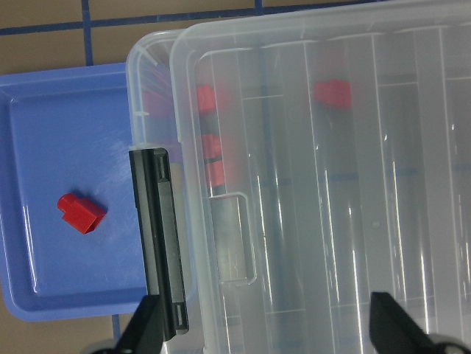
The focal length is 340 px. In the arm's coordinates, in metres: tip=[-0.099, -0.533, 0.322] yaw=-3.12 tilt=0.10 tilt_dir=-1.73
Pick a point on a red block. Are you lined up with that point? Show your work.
Red block: pixel (82, 214)
Going straight down, the gripper lands at: (244, 215)
Gap right in the image ≈ -0.215 m
Gap up in the image ≈ 0.012 m
Image right, in the arm's axes = (cos(yaw), sin(yaw)) = (cos(-3.12), sin(-3.12)) = (-1.000, -0.022)
Image up, in the arm's axes = (-sin(yaw), cos(yaw)) = (0.022, -1.000)
Move = gap right · image right + gap up · image up = -0.215 · (-1.000, -0.022) + 0.012 · (0.022, -1.000) = (0.215, -0.007) m
New position = tip + move = (-0.099, -0.533) + (0.215, -0.007) = (0.116, -0.540) m
Length of the move = √(0.215² + (-0.007)²) = 0.215 m
Lined up (within 0.02 m)? 0.215 ≥ 0.02, so no
